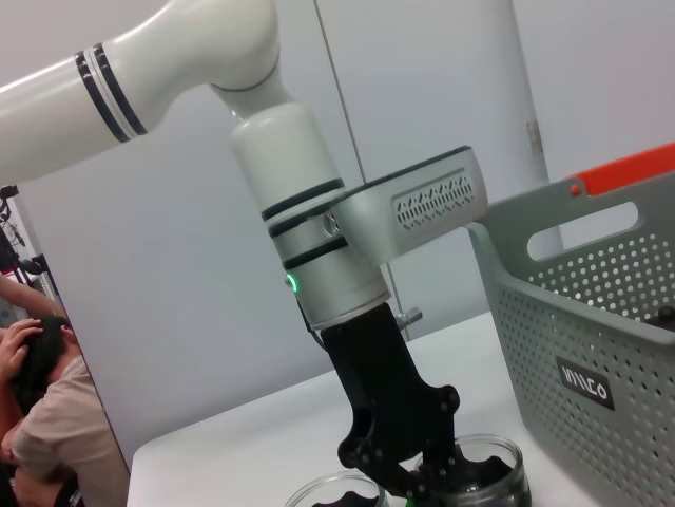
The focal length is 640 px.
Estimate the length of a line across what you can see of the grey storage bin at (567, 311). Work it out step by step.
True size ≈ 25.7 cm
Edges: (571, 179), (571, 475)
Size in the image = 475 - 179 = 296 px
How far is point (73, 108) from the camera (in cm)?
39.7
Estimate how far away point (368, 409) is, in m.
0.432
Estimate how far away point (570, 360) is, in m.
0.407
